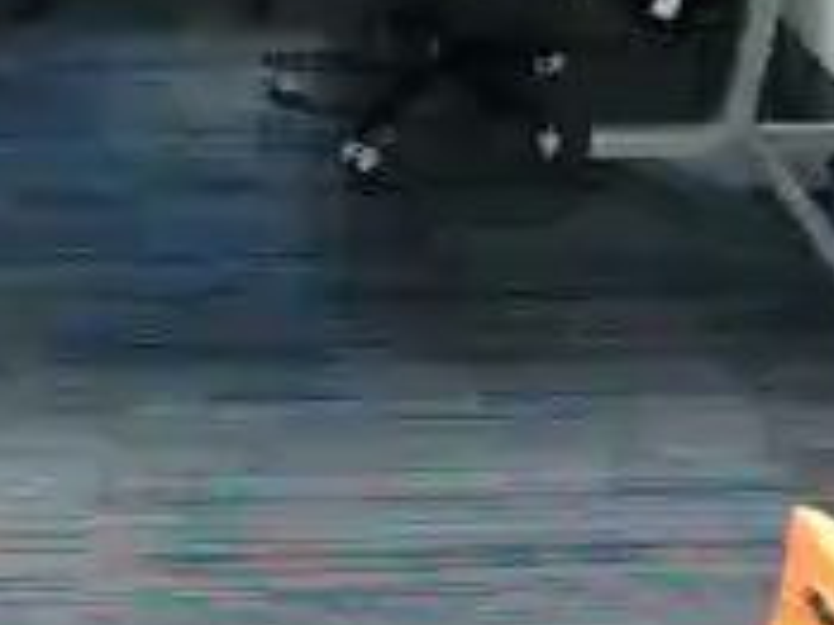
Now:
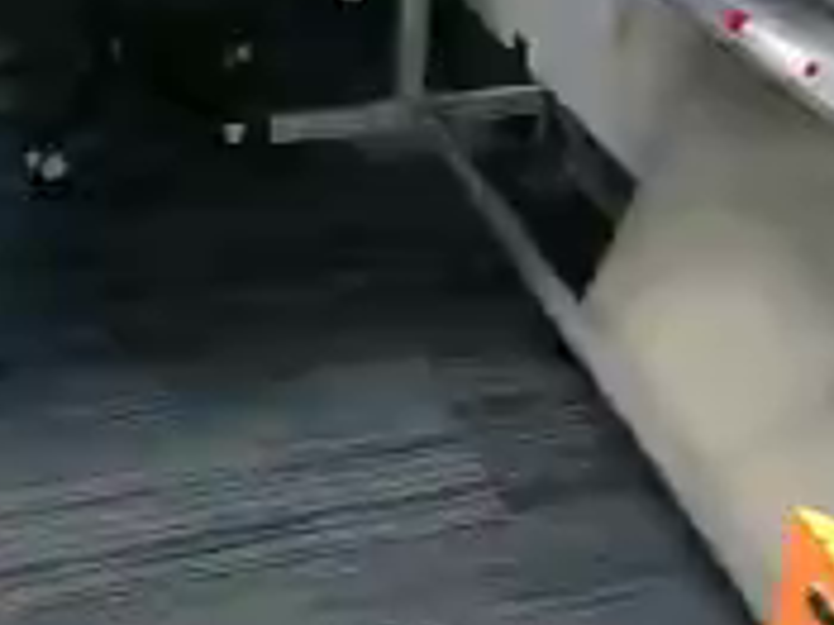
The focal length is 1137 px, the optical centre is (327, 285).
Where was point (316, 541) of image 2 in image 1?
[639, 572]
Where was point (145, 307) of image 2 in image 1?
[458, 309]
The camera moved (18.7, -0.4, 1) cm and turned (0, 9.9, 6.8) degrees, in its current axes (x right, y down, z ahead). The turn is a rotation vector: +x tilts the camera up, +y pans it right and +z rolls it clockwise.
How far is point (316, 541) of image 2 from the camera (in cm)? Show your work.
In image 1: (639, 572)
Lens distortion: small
Without the rotation = (639, 572) rotated by (0, -9.9, -6.8) degrees = (466, 536)
Shift in x = 466 − 316 = 150 px
Pixels from centre = 466 − 327 = 139 px
Depth = (focal length × move right − pixels from centre × move ahead) ÷ shift = (1137 × 18.7 − 139 × 1) ÷ 150 = (21261.9 − 139) ÷ 150 = 21122.9 ÷ 150 = 140.8 cm
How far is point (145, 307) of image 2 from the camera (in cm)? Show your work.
In image 1: (458, 309)
Lens distortion: small
Without the rotation = (458, 309) rotated by (0, -9.9, -6.8) degrees = (263, 305)
Shift in x = 263 − 145 = 118 px
Pixels from centre = 263 − 327 = -64 px
Depth = (focal length × move right − pixels from centre × move ahead) ÷ shift = (1137 × 18.7 − (-64) × 1) ÷ 118 = (21261.9 − (-64)) ÷ 118 = 21325.9 ÷ 118 = 180.7 cm
